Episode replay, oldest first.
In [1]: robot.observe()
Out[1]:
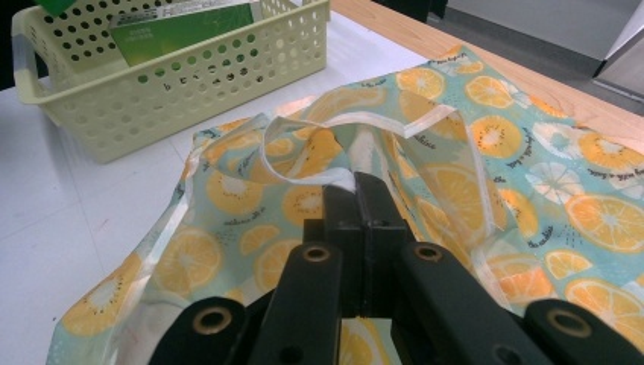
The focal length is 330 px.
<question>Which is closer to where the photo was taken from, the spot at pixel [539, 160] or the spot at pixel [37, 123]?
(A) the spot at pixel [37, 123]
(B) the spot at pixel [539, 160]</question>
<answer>B</answer>
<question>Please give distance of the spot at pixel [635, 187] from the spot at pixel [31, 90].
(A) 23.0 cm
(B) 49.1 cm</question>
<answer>B</answer>
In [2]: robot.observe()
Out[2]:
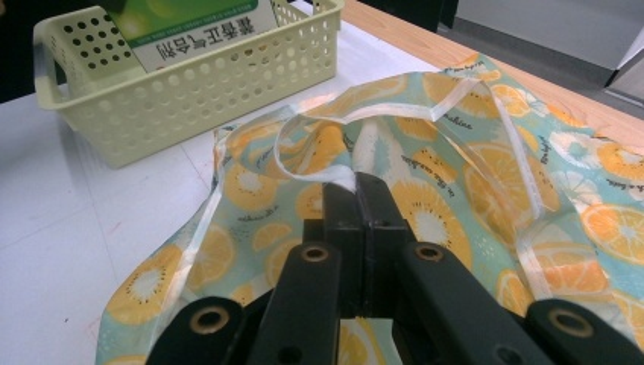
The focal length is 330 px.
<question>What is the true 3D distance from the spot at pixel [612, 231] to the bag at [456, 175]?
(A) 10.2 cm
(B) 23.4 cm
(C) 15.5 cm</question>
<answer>C</answer>
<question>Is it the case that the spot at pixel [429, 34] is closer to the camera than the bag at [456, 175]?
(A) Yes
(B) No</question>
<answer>B</answer>
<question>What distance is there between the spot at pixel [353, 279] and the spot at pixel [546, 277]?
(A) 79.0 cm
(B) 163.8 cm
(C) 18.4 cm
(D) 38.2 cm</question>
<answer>C</answer>
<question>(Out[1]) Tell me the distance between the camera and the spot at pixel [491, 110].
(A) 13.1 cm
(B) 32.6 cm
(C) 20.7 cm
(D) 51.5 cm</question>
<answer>B</answer>
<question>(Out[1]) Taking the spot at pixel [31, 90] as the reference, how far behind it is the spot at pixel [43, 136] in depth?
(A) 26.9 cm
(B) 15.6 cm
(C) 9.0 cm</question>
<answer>C</answer>
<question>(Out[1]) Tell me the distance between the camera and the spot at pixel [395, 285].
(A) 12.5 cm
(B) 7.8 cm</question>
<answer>B</answer>
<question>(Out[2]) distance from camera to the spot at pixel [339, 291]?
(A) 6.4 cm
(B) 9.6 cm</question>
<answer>A</answer>
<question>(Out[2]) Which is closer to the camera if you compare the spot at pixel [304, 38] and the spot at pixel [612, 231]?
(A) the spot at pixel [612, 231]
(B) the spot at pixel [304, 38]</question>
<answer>A</answer>
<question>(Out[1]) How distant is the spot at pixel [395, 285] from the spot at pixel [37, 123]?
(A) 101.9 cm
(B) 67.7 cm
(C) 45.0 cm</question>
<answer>C</answer>
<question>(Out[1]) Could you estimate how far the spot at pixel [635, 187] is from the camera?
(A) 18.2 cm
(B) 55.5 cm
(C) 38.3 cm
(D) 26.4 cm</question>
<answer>D</answer>
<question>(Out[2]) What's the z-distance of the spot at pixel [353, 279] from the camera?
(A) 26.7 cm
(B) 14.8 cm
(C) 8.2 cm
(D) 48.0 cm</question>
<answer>C</answer>
